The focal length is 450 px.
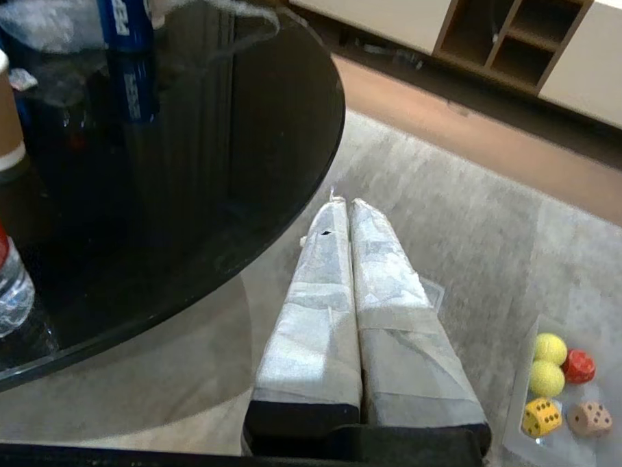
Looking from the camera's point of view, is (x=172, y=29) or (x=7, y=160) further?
(x=172, y=29)

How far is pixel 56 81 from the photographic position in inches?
20.81

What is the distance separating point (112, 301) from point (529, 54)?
1.62 meters

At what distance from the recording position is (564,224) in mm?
1210

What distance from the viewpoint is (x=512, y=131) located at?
151.6cm

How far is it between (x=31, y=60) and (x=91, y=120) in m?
0.15

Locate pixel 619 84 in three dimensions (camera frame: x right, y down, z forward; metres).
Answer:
(0.937, -0.451, 1.353)

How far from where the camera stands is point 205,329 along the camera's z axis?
2.688 feet

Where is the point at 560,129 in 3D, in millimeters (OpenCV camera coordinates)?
(888, -370, 1585)

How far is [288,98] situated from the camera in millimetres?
586

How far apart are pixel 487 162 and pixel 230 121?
1.05 m

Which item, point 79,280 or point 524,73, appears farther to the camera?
point 524,73

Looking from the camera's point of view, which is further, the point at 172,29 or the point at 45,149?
the point at 172,29

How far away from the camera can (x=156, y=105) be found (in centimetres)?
52.8

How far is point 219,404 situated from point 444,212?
74.2 cm

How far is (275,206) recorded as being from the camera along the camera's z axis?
44.2 cm

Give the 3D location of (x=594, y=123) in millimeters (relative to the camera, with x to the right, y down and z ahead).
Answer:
(1030, -397, 1615)

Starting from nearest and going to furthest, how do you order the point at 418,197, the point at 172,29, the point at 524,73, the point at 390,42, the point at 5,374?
the point at 5,374 < the point at 172,29 < the point at 418,197 < the point at 524,73 < the point at 390,42

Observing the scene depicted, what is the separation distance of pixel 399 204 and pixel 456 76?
85.3cm

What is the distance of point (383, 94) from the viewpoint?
60.53 inches

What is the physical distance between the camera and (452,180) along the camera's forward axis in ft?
4.14

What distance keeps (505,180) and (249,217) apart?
108.8cm

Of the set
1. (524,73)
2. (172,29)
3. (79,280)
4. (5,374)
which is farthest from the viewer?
(524,73)
